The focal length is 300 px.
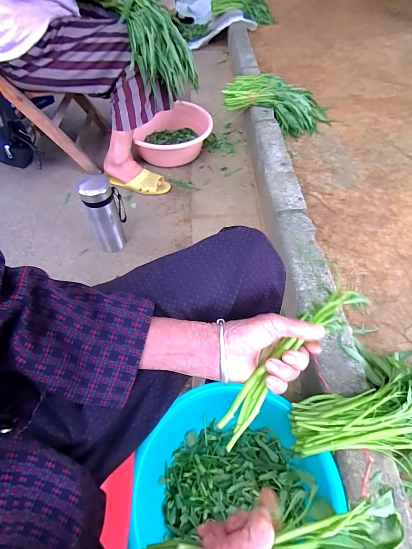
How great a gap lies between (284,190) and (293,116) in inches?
16.86

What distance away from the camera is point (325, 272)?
707mm

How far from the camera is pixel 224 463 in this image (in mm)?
588

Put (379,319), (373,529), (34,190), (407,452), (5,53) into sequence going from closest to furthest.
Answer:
1. (373,529)
2. (407,452)
3. (379,319)
4. (5,53)
5. (34,190)

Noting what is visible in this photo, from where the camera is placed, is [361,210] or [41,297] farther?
[361,210]

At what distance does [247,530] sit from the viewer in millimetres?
229

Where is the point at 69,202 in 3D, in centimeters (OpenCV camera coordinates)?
(-48.5, -25.6, 105.7)

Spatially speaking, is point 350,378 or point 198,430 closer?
point 350,378

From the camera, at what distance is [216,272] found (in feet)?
1.051

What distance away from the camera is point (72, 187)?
108.5cm

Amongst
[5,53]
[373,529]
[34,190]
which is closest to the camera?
[373,529]

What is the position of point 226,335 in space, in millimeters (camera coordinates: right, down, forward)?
(19, 58, 282)

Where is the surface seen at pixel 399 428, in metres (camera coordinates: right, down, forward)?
(0.314, 0.250, 0.482)

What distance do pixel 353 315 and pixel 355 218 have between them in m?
0.353

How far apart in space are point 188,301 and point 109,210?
591 mm

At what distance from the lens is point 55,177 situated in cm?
113.4

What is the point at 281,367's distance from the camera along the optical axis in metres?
0.296

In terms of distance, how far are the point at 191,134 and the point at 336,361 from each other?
102.8cm

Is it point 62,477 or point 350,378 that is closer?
point 62,477

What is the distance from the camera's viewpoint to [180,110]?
3.810ft

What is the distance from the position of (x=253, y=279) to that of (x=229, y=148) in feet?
3.388

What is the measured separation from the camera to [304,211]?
831 millimetres

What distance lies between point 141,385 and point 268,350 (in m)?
0.149
